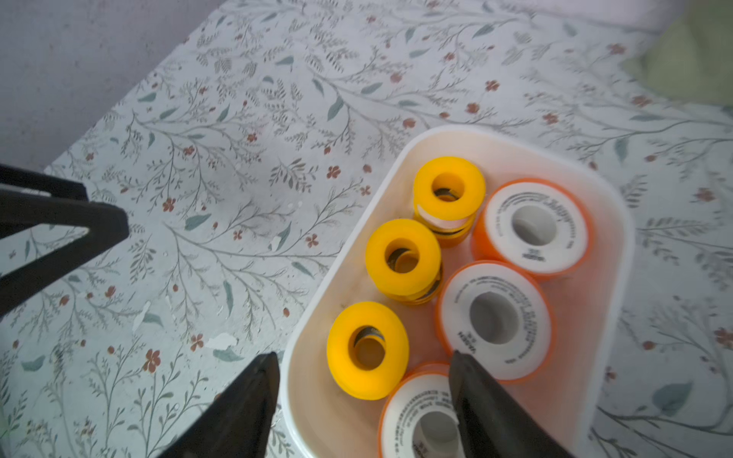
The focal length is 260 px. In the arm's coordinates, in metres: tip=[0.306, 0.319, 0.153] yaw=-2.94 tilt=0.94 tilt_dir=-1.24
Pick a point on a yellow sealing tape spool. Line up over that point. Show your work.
Yellow sealing tape spool: pixel (367, 334)
Spot straight below the gripper: (386, 367)
Offset right in the picture ≈ -0.018 m
Offset up in the picture ≈ 0.022 m
Picture right, in the arm's axes = (cos(yaw), sin(yaw)) = (cos(-2.94), sin(-2.94)) = (-0.980, -0.200)
Picture up, in the arm's axes = (-sin(yaw), cos(yaw)) = (0.200, -0.980)
Move = offset right * picture right + offset up * picture up = -0.018 * (-0.980, -0.200) + 0.022 * (0.200, -0.980) = (0.022, -0.018) m
Goal = tip + move = (0.306, 0.319) + (0.022, -0.018) = (0.328, 0.301) m
Length of the move = sqrt(0.022^2 + (-0.018)^2) = 0.028 m
Already lined up (within 0.02 m)? 0.028 >= 0.02, so no
